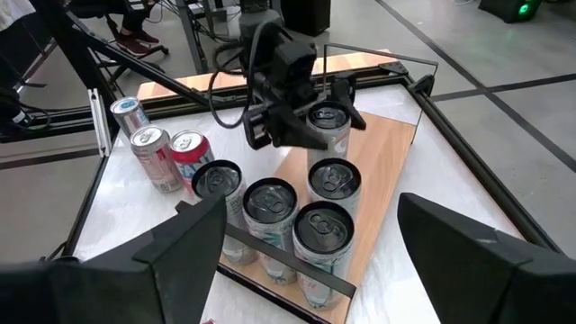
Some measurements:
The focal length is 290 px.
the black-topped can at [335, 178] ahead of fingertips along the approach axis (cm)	18.1
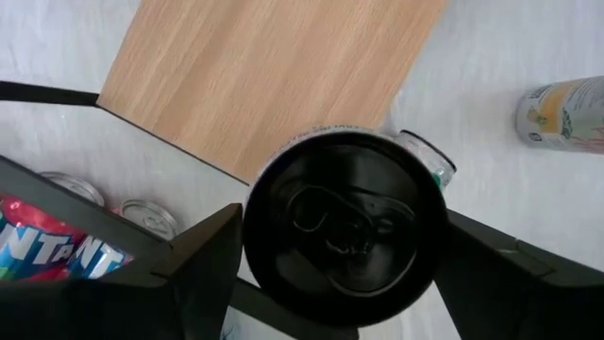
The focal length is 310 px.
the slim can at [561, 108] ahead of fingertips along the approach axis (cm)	13.0
